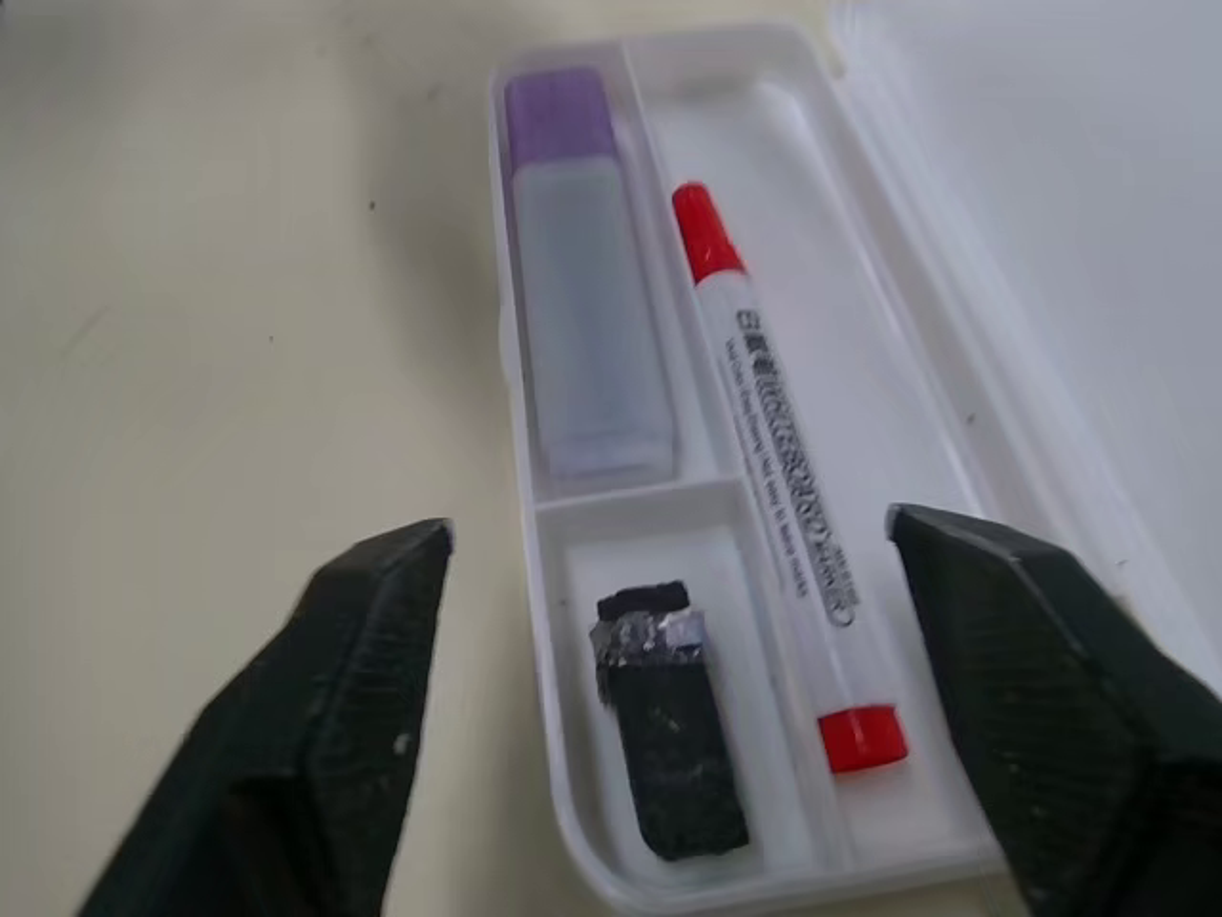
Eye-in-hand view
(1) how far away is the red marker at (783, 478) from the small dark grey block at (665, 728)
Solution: 2.0 in
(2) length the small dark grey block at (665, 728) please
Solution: 1.7 in
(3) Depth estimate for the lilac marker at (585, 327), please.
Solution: 6.0 in
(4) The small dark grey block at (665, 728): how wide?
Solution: 0.7 in
